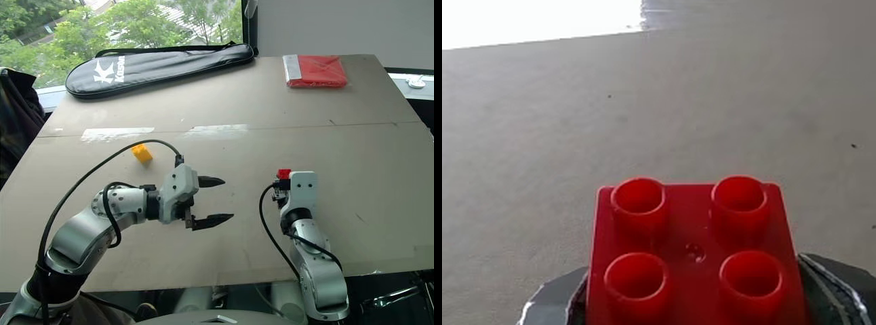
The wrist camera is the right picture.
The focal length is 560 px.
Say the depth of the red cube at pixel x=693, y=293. About 3.0 inches from the camera.
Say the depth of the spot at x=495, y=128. About 6.8 inches from the camera.
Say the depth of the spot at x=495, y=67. About 7.9 inches from the camera.
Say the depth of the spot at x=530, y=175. About 6.1 inches from the camera.
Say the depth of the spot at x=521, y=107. About 7.1 inches from the camera.
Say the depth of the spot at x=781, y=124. About 6.5 inches from the camera.
